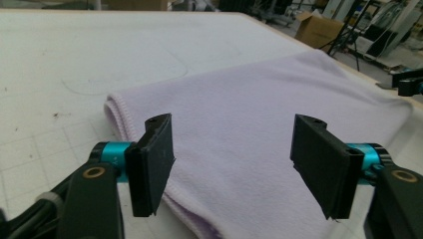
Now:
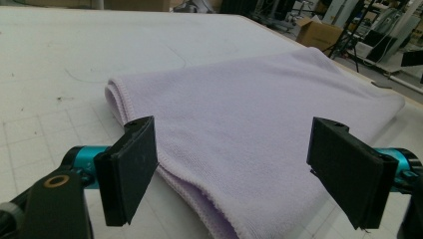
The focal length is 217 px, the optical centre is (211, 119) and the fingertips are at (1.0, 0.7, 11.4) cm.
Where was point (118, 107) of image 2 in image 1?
[118, 126]
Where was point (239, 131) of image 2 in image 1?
[246, 147]
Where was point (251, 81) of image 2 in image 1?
[256, 88]
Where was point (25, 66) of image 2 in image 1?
[19, 78]
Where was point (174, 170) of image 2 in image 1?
[179, 199]
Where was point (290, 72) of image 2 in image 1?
[296, 77]
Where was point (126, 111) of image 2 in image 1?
[126, 130]
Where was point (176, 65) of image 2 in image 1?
[177, 72]
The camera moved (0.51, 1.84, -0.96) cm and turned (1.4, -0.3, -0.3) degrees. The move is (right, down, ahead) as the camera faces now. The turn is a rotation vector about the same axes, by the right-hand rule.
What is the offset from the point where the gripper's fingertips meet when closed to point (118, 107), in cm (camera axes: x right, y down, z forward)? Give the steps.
Same point in image 1: (118, 126)
Lens distortion: small
Corrected for the turn = (118, 126) rotated by (-1.4, 0.3, 0.3) degrees = (119, 131)
Shift in y = 131 − 107 = 24 px
Pixels from centre = 131 − 119 = 12 px
Depth = (focal length × move down − pixels from centre × move ahead) / shift = (217 × 1.84 − 12 × (-0.96)) / 24 = (399.28 − (-11.52)) / 24 = 410.8 / 24 = 17.1 cm
Right of the camera = (x − centre x) × depth / focal length = (118 − 211) × 17.1 / 217 = -7.3 cm
Down from the camera = (y − centre y) × depth / focal length = (107 − 119) × 17.1 / 217 = -0.9 cm
Offset = (right, down, depth) − fingertips = (-7.3, -0.9, 17.1) − (1.0, 0.7, 11.4) = (-8.3, -1.6, 5.7) cm
Between the fingers? no
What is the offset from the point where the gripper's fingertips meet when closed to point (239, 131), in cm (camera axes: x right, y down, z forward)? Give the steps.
Same point in image 1: (246, 147)
Lens distortion: small
Corrected for the turn = (246, 147) rotated by (-1.4, 0.3, 0.3) degrees = (247, 153)
Shift in y = 153 − 131 = 22 px
Pixels from centre = 153 − 119 = 34 px
Depth = (focal length × move down − pixels from centre × move ahead) / shift = (217 × 1.84 − 34 × (-0.96)) / 22 = (399.28 − (-32.64)) / 22 = 431.92 / 22 = 19.6 cm
Right of the camera = (x − centre x) × depth / focal length = (239 − 211) × 19.6 / 217 = 2.5 cm
Down from the camera = (y − centre y) × depth / focal length = (131 − 119) × 19.6 / 217 = 1.1 cm
Offset = (right, down, depth) − fingertips = (2.5, 1.1, 19.6) − (1.0, 0.7, 11.4) = (1.5, 0.4, 8.2) cm
Between the fingers? no
